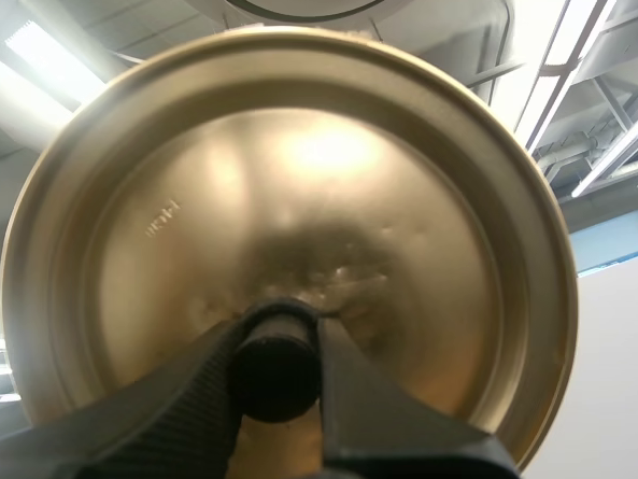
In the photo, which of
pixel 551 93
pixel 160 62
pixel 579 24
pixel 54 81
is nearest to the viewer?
pixel 160 62

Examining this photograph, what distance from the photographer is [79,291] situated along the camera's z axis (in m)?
0.13

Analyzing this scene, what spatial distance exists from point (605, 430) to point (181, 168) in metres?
0.50

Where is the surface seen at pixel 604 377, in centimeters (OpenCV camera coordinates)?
(30.7, 14.9, 43.7)

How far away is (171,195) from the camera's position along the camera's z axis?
0.13 m

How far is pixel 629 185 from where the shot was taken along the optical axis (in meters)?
4.45

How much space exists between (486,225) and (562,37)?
85.23 inches

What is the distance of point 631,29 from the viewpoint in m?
2.21

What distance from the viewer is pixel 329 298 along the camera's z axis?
5.21 inches

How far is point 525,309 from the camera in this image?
0.13 meters

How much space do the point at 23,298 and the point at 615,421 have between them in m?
0.53

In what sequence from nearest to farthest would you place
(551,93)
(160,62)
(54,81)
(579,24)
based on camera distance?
(160,62)
(54,81)
(579,24)
(551,93)

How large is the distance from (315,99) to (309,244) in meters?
0.04

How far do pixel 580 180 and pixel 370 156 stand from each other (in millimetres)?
5148

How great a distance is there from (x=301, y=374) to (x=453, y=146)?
0.252 ft

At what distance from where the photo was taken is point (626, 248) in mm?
4305

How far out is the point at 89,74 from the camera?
1.49 meters

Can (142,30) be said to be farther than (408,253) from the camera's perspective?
Yes

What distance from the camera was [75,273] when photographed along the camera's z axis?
133 millimetres

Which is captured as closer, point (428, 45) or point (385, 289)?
point (385, 289)

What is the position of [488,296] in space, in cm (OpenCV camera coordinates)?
(5.4, 1.8, 13.1)

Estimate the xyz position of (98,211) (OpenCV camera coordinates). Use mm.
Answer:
(-69, -9, 132)

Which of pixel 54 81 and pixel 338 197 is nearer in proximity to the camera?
pixel 338 197
